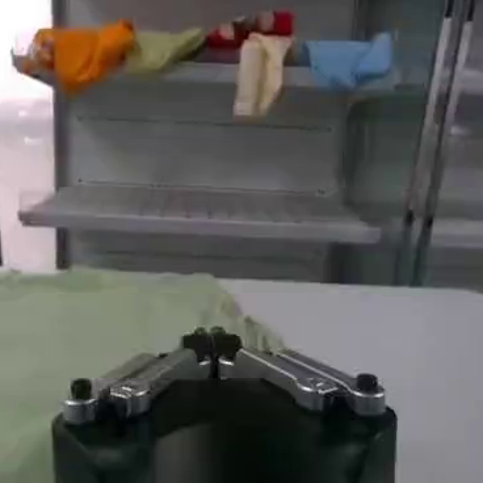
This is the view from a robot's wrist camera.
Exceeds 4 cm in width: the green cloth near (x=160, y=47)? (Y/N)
Y
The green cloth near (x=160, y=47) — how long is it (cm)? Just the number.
14.7
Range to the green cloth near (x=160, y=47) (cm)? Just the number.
92.9
